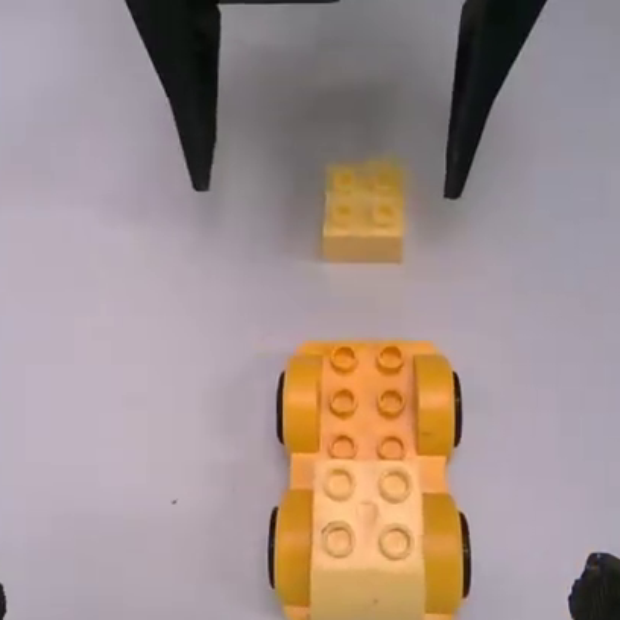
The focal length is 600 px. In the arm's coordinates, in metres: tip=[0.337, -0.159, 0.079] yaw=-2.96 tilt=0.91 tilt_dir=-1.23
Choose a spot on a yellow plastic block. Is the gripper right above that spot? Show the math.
Yellow plastic block: pixel (365, 193)
Going straight down, the gripper lands at: (340, 609)
Offset right in the picture ≈ 0.016 m
Offset up in the picture ≈ 0.154 m
Picture right, in the arm's axes = (cos(yaw), sin(yaw)) = (cos(-2.96), sin(-2.96)) = (-0.984, -0.181)
Picture up, in the arm's axes = (-sin(yaw), cos(yaw)) = (0.181, -0.984)
Move = offset right * picture right + offset up * picture up = 0.016 * (-0.984, -0.181) + 0.154 * (0.181, -0.984) = (0.012, -0.154) m
New position = tip + move = (0.337, -0.159) + (0.012, -0.154) = (0.349, -0.313) m
Distance to move = sqrt(0.012^2 + (-0.154)^2) = 0.154 m
Lined up (within 0.02 m)? 0.154 >= 0.02, so no
